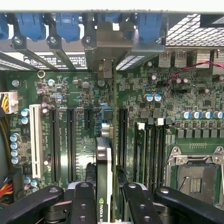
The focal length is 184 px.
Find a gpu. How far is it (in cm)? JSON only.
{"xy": [104, 163], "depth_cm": 13.6}
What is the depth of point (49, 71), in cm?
21.5
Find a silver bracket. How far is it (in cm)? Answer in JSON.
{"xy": [103, 56], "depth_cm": 13.0}
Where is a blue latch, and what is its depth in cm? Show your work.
Position in the image: (68, 26)
Edge pixels: (56, 27), (79, 27)
Apparent span = 79 - 56 = 23 px
Real span ≈ 1.2 cm
Distance from the camera = focal length * real span / apparent span = 184 * 1.2 / 23 = 9.6 cm
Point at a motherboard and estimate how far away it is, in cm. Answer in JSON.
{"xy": [180, 93], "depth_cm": 21.3}
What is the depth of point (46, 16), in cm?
9.9
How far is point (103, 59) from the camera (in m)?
0.142
